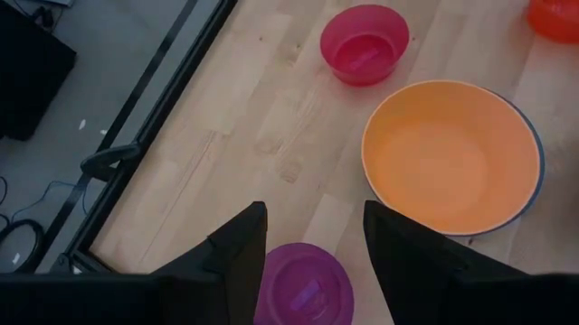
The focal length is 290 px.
The small purple bowl at (305, 284) is located 11.0 in from the end effector's fingertips.
